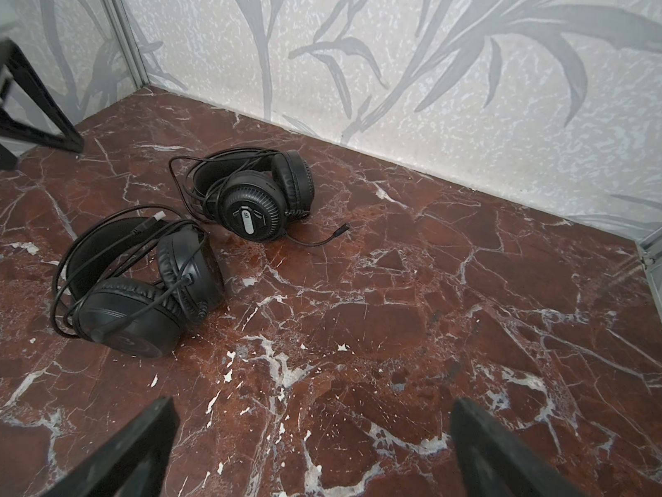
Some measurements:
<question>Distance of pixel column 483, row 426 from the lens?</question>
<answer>I'd estimate 8.0 centimeters.</answer>
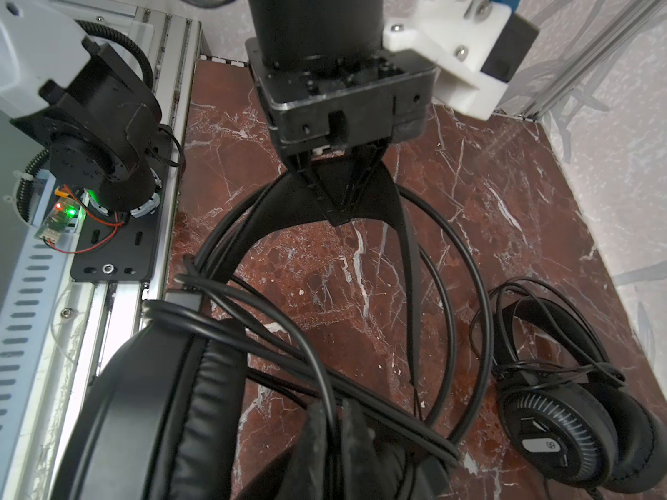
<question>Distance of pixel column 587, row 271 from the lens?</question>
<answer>I'd estimate 49.7 centimeters.</answer>
